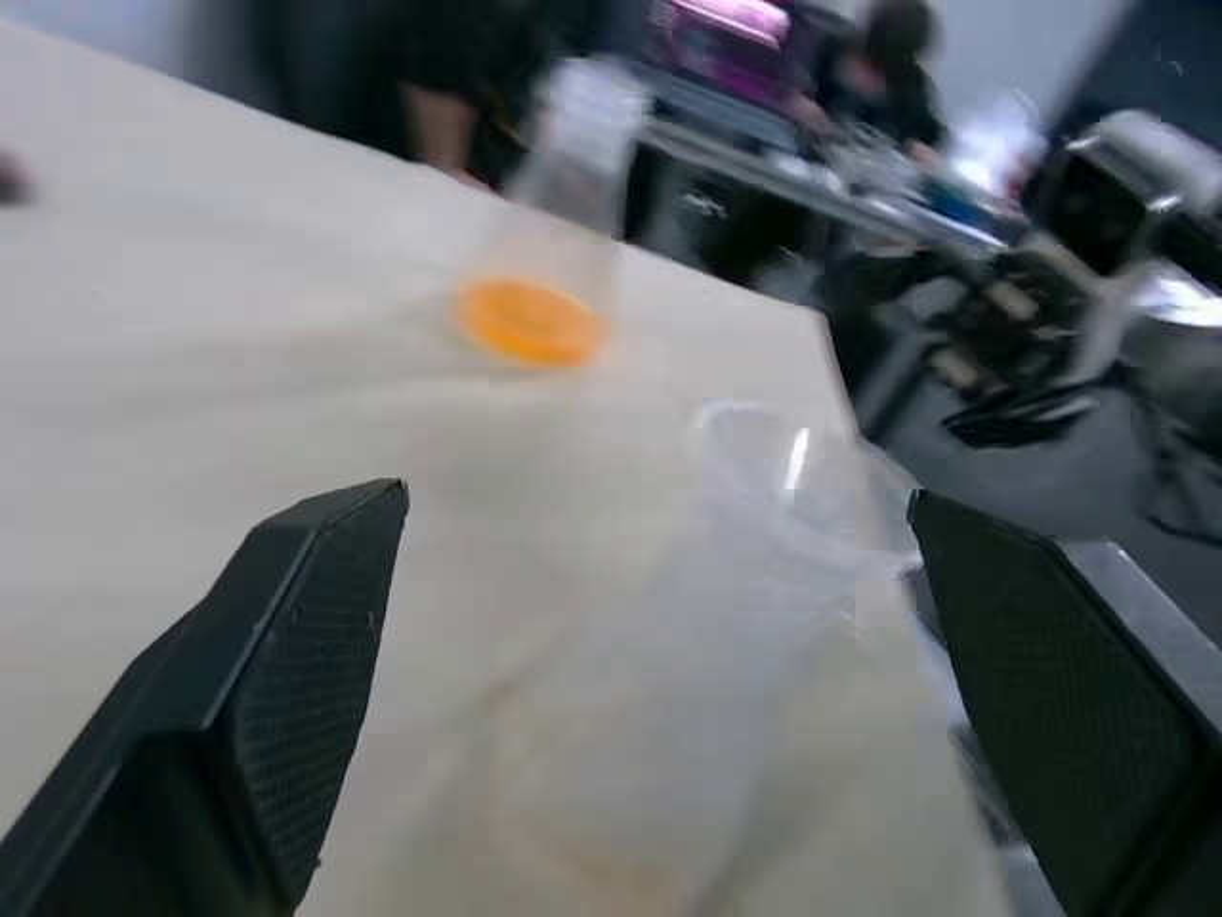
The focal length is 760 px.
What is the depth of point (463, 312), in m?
0.491
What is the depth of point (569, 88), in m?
0.439
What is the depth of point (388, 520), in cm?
9.5
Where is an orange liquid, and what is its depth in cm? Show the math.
Location: (524, 319)
Edge pixels: (519, 357), (541, 284)
Apparent span = sqrt((541 - 519)^2 + (357 - 284)^2) = 76 px
Actual span: about 5.0 cm
Distance = focal length * actual span / apparent span = 760 * 5.0 / 76 = 50.0 cm
